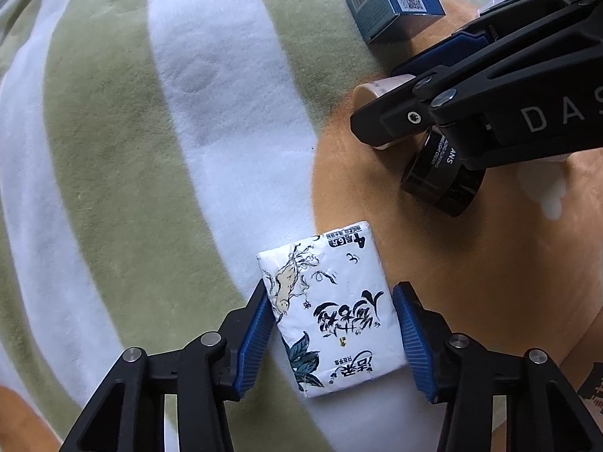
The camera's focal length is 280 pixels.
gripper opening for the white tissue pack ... 1.7 inches
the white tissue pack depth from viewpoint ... 3.9 inches
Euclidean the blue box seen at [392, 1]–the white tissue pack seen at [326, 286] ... 5.1 inches
